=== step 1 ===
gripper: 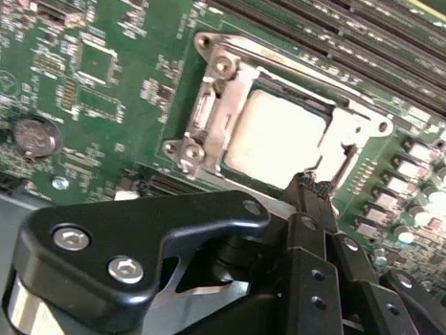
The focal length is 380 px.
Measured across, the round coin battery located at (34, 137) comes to 24 mm.
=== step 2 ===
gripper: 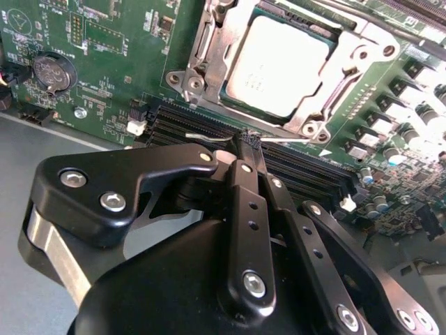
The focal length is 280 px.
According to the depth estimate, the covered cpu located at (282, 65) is 134 mm from the camera.
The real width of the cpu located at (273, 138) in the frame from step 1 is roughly 43 mm.
